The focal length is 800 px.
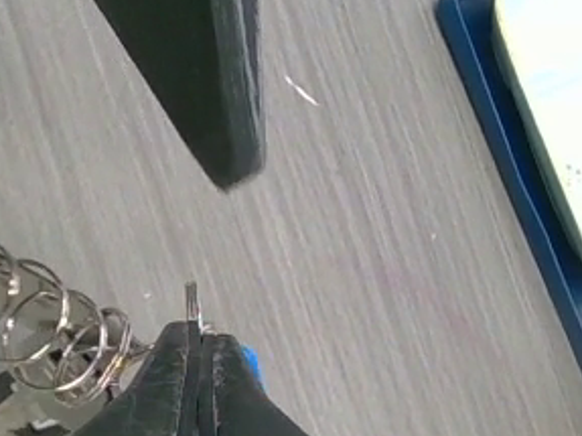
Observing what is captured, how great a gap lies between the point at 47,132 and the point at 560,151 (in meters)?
0.336

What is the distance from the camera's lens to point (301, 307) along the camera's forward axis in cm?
38.6

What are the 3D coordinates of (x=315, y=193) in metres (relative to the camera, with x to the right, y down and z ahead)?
(0.012, -0.012, 0.409)

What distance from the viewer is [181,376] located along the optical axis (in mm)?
115

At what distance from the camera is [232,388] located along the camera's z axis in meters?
0.110

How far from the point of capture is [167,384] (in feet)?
0.361

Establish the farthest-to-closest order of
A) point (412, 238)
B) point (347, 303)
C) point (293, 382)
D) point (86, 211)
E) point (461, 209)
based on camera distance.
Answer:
point (461, 209) > point (412, 238) > point (347, 303) > point (293, 382) > point (86, 211)

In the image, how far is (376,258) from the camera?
423 millimetres

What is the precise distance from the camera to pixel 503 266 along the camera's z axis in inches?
18.99

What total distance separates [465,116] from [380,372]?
0.175 m

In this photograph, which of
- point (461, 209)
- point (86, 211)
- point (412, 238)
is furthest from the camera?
point (461, 209)

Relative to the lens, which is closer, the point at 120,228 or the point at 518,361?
the point at 120,228

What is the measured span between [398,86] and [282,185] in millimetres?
111

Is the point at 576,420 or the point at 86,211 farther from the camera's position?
the point at 576,420

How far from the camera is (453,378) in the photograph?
1.428 feet

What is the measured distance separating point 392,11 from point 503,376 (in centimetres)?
22.0

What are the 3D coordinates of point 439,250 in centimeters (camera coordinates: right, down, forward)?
(8.1, 1.9, 45.3)

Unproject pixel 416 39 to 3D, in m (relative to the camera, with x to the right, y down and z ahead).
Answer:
(0.073, -0.105, 0.486)

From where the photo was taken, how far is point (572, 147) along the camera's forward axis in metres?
0.535

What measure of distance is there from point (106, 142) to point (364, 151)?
0.495ft

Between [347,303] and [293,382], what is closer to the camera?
[293,382]

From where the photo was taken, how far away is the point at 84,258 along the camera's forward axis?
12.79 inches

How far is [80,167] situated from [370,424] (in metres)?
0.189
